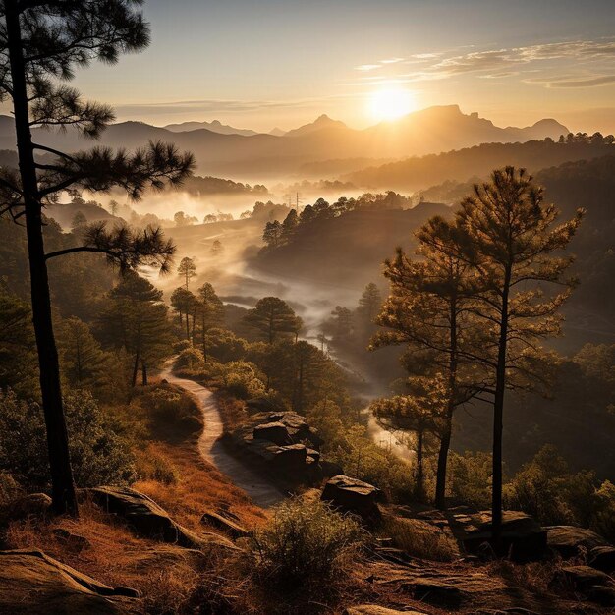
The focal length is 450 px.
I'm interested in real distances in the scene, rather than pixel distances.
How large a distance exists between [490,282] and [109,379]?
23.2 m

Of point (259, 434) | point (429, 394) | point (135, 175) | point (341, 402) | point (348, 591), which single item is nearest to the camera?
point (348, 591)

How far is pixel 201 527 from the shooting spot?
10.1 meters

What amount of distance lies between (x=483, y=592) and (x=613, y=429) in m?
67.5

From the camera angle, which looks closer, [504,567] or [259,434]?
[504,567]

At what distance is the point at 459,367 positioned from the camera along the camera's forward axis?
15.8 m

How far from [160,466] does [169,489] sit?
2.46 meters

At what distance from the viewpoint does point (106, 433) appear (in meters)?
13.2

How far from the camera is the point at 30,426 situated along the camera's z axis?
1107 centimetres

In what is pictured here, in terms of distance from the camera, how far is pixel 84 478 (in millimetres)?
10734

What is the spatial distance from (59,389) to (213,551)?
415 cm

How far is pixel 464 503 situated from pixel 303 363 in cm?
2445

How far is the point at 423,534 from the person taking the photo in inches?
437

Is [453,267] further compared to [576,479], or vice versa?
[576,479]

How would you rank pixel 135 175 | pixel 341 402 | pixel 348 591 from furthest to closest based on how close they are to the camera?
pixel 341 402 > pixel 135 175 > pixel 348 591

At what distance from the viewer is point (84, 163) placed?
7488 mm

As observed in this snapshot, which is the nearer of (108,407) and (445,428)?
(445,428)

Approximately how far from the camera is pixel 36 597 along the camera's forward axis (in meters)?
4.41

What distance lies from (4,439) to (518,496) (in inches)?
712

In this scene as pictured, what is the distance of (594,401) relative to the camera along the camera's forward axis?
63.6 meters

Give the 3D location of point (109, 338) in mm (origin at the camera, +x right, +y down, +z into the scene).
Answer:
(-16352, 2556, 37500)

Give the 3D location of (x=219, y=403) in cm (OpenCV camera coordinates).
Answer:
(-602, 656, 3109)

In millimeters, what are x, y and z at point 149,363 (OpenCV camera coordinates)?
(-12319, 4337, 35469)
